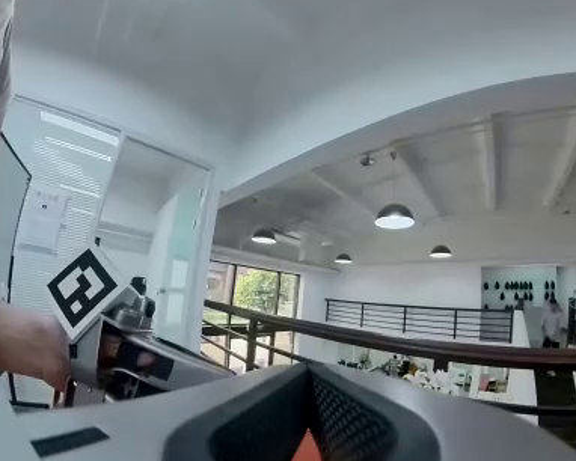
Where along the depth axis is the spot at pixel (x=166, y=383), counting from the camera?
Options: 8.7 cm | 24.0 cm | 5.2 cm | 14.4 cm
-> 14.4 cm
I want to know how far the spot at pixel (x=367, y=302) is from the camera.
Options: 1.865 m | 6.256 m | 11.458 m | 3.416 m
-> 6.256 m
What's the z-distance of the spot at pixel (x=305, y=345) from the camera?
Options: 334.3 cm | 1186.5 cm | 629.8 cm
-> 629.8 cm
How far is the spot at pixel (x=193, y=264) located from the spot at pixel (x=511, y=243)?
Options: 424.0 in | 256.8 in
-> 256.8 in
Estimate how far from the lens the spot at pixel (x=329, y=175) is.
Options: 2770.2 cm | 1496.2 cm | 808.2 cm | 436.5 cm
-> 436.5 cm
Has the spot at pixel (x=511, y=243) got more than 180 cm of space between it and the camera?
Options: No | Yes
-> Yes
